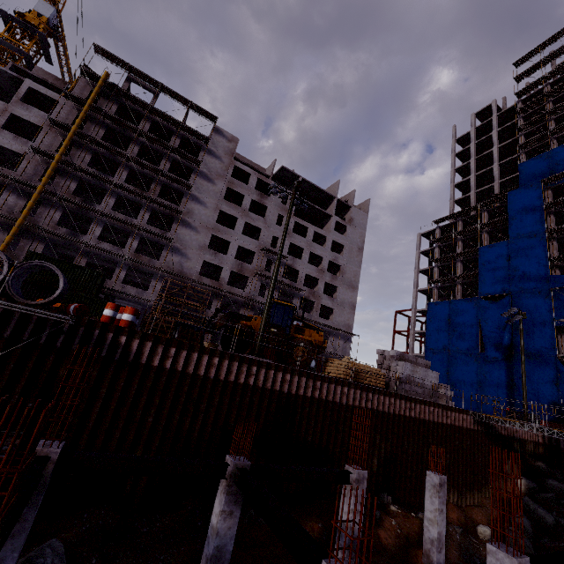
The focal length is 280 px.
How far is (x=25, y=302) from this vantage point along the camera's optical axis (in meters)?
10.6

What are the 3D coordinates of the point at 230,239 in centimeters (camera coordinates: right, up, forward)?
(-739, 613, 4044)

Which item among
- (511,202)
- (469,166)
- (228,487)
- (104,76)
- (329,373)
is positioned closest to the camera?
(228,487)

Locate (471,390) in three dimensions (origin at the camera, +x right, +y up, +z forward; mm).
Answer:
(25221, -14521, 37625)

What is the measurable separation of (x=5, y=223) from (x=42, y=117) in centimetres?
1303

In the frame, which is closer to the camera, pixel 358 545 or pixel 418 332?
pixel 358 545

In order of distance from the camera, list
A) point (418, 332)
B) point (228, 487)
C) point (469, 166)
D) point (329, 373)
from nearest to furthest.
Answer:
point (228, 487) → point (329, 373) → point (418, 332) → point (469, 166)

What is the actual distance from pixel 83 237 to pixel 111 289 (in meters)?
7.05

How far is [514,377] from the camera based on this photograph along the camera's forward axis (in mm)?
34125

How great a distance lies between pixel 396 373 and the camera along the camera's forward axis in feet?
62.7

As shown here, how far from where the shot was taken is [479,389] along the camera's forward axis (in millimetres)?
36781

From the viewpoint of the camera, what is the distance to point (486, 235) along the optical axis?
1758 inches

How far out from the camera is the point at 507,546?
652 cm

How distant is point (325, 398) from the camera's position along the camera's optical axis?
1575 cm

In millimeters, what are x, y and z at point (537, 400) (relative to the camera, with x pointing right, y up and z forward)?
(28639, -13306, 31656)

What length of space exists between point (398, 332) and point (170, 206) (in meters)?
45.6

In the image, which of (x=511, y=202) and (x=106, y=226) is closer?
(x=106, y=226)

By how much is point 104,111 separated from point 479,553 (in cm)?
5027

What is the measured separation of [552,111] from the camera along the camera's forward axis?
45.2 meters

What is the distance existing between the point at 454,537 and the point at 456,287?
3896 centimetres

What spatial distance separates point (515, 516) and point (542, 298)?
38.3m

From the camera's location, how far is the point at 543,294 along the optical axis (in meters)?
34.4

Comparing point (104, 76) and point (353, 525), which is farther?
point (104, 76)
